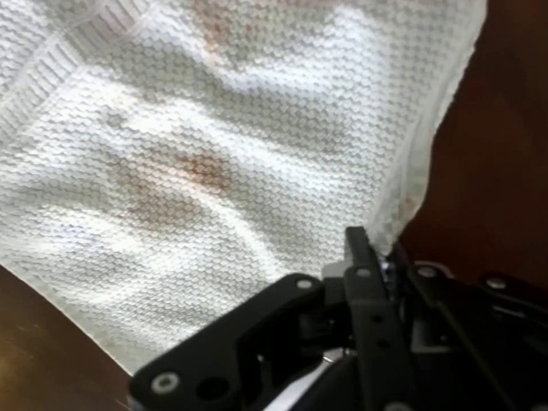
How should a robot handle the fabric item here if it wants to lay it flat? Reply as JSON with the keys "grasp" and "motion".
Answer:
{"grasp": "pinch it by a corner or edge", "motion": "pull slowly outward to smooth the wrinkles, then release"}
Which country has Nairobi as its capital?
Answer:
Nairobi is the capital of Kenya.
Pixel (x=196, y=202) is how far from the camera?
Answer:
About 23.3 centimetres.
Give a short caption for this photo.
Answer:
Gripper at the edge of a stained white towel
Is the distance from the camera to the white towel at (x=174, y=188) smaller than the distance from the camera to pixel (x=116, y=354)? (Y/N)
Answer:
Y.
Answer this for the image: pixel (x=229, y=333) closer to the camera than pixel (x=542, y=137)? (Y/N)
Answer:
Y.
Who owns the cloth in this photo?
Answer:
The photo can't tell
Along the viewing direction, how far away is pixel (x=131, y=93)?
Answer:
About 20.3 centimetres.
